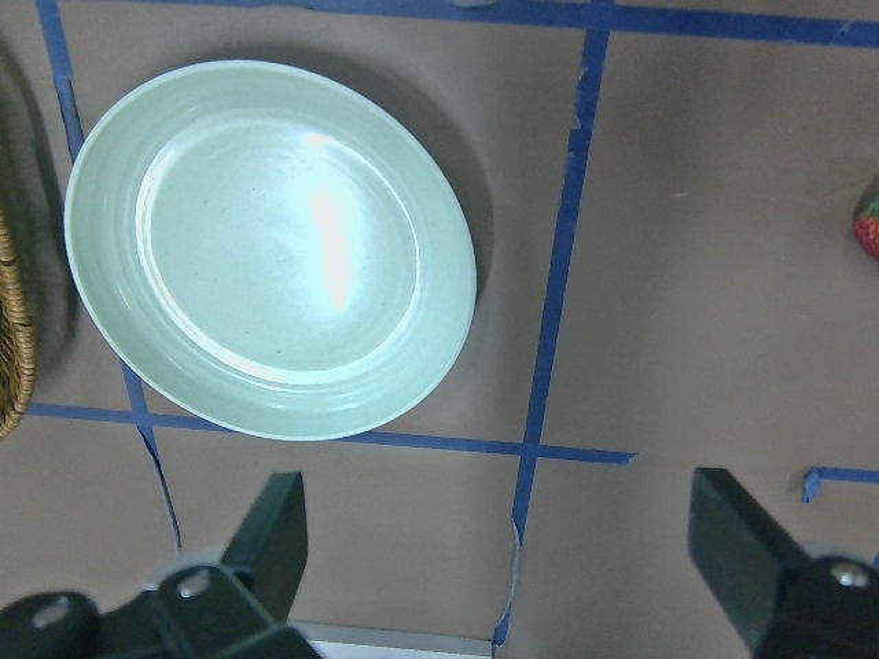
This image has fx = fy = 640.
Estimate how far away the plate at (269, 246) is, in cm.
28.8
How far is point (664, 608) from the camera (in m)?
0.450
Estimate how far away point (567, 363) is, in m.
0.350
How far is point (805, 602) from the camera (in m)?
0.094
